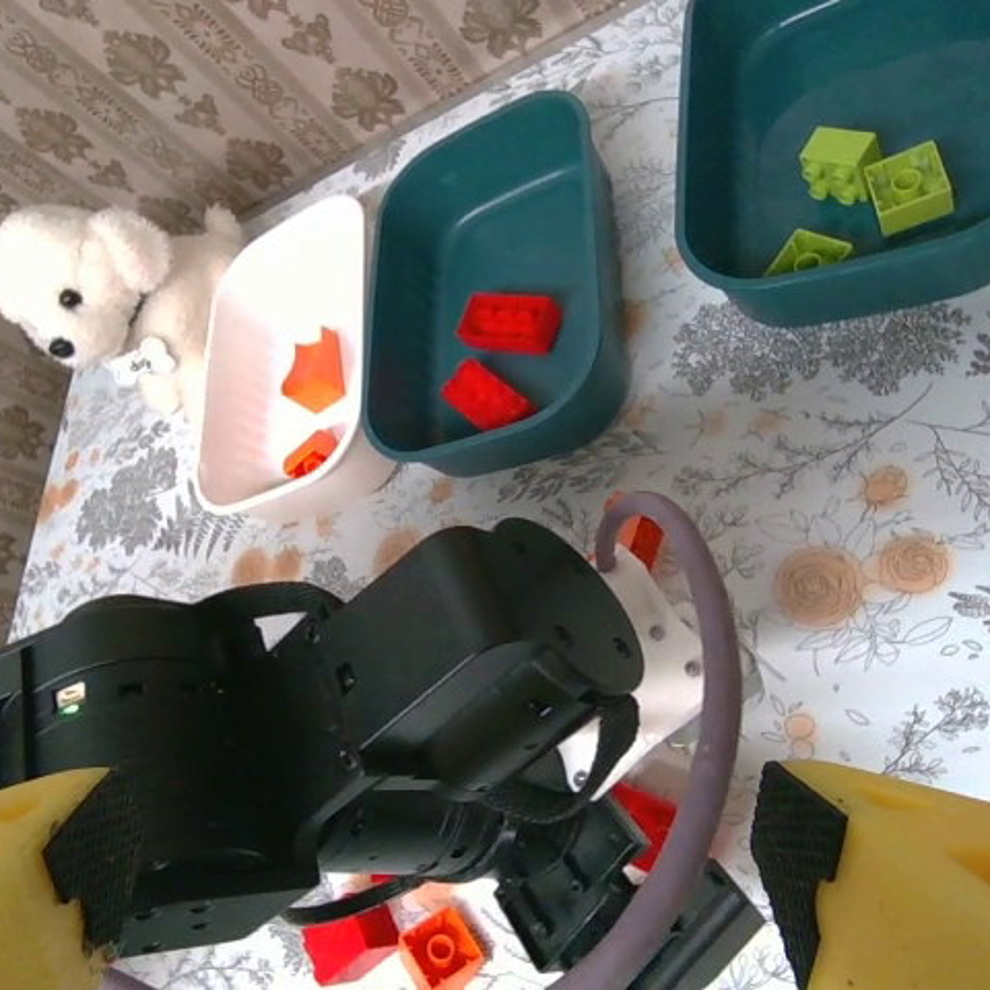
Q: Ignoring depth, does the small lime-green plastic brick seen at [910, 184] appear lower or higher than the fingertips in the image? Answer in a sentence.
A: In the image, the small lime-green plastic brick seen at [910, 184] appears higher than the fingertips.
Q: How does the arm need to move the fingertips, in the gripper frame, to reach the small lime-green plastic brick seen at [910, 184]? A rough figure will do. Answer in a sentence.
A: Relative to the jaws and in their own frame, the small lime-green plastic brick seen at [910, 184] is 24 centimeters right, 4 centimeters up and 36 centimeters forward.
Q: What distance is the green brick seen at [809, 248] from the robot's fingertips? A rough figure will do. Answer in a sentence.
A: The Euclidean distance from the gripper fingertips to the green brick seen at [809, 248] is 41 centimeters.
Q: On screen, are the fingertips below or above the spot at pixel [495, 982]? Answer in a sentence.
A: The fingertips appear above the spot at pixel [495, 982] in the shot.
